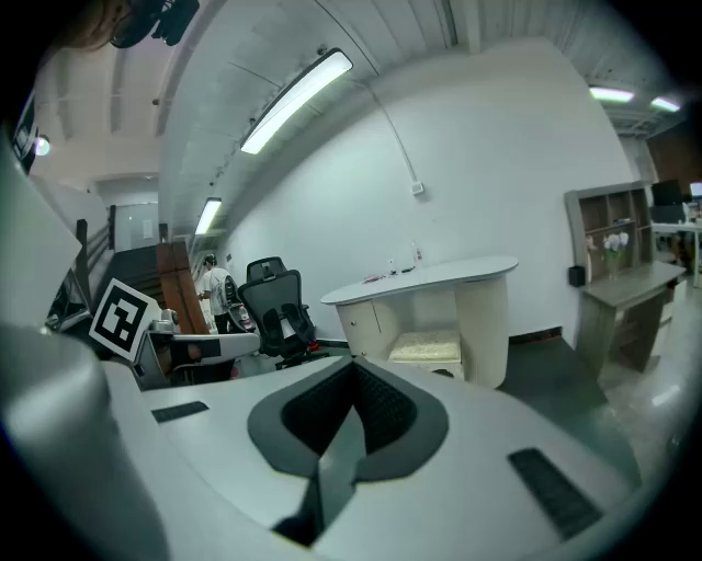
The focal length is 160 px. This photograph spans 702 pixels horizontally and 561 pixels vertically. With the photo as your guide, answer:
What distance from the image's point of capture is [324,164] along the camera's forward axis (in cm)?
142.7

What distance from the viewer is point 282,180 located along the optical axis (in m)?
1.76

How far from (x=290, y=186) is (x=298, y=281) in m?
1.18

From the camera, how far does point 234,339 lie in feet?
0.50

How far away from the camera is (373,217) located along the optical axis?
4.237 ft

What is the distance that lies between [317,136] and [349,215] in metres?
0.98

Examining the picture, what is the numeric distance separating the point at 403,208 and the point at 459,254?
0.52m

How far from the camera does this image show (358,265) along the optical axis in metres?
1.44

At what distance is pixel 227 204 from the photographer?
2467mm

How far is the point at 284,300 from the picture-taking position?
131.5 cm

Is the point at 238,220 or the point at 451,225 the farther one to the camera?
the point at 238,220

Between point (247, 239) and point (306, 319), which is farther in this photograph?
point (247, 239)

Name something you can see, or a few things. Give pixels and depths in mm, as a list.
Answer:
- stool (427,350): 718 mm

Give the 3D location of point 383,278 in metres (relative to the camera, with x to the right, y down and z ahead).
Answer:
(0.225, 0.007, 1.193)

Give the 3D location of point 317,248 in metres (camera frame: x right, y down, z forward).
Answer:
(-0.358, -0.305, 1.657)

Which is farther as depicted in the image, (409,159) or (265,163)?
(265,163)

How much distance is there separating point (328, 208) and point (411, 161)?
2.737 feet

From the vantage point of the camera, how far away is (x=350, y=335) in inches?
39.05
